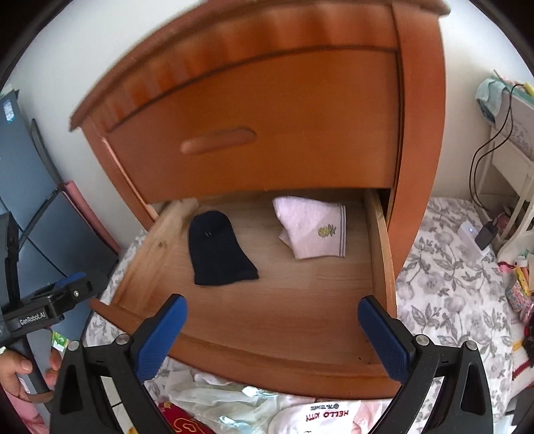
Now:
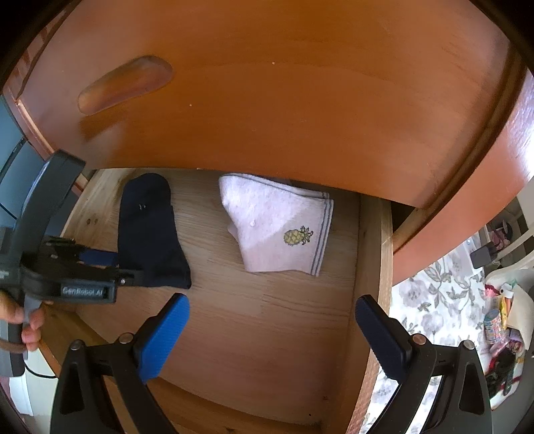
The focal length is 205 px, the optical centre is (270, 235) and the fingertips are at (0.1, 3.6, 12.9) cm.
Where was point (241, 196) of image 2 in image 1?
[288, 209]
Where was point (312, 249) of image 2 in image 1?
[337, 238]
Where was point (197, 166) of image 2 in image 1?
[264, 187]
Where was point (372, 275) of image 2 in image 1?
[378, 250]
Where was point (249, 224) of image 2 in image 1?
[295, 226]
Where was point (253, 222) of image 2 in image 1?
[297, 224]
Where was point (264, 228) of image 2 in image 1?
[305, 227]
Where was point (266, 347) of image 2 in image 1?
[316, 308]
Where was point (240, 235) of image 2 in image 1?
[290, 234]
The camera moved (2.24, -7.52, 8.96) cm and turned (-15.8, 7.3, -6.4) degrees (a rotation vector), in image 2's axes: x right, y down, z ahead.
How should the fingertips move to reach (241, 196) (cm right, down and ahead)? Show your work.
Match in image 1: (288, 209)
Lens distortion: small
With the camera's turn undone = (288, 209) rotated by (15.8, -7.3, 6.4) degrees = (268, 149)
Parallax in y = 149 − 196 = -47 px
Pixels from centre = 149 − 235 = -86 px
Depth = (focal length × move down − pixels from centre × move ahead) ÷ parallax = (205 × (-7.52) − (-86) × 8.96) ÷ (-47) = (-1541.6 − (-770.56)) ÷ (-47) = -771.04 ÷ (-47) = 16.4 cm
Right of the camera = (x − centre x) × depth ÷ focal length = (241 − 270) × 16.4 ÷ 205 = -2.3 cm
Down from the camera = (y − centre y) × depth ÷ focal length = (196 − 235) × 16.4 ÷ 205 = -3.1 cm
Offset = (right, down, depth) − fingertips = (-2.3, -3.1, 16.4) − (0.1, 3.6, 12.9) = (-2.4, -6.7, 3.5) cm
Would closing now pinch that exact spot? no
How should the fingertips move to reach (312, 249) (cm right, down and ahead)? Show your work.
Match in image 1: (337, 238)
Lens distortion: small
With the camera's turn undone = (337, 238) rotated by (15.8, -7.3, 6.4) degrees = (313, 187)
Parallax in y = 187 − 249 = -62 px
Pixels from centre = 187 − 235 = -48 px
Depth = (focal length × move down − pixels from centre × move ahead) ÷ parallax = (205 × (-7.52) − (-48) × 8.96) ÷ (-62) = (-1541.6 − (-430.08)) ÷ (-62) = -1111.52 ÷ (-62) = 17.9 cm
Right of the camera = (x − centre x) × depth ÷ focal length = (312 − 270) × 17.9 ÷ 205 = 3.7 cm
Down from the camera = (y − centre y) × depth ÷ focal length = (249 − 235) × 17.9 ÷ 205 = 1.2 cm
Offset = (right, down, depth) − fingertips = (3.7, 1.2, 17.9) − (0.1, 3.6, 12.9) = (3.6, -2.4, 5.0) cm
Would closing now pinch that exact spot? no
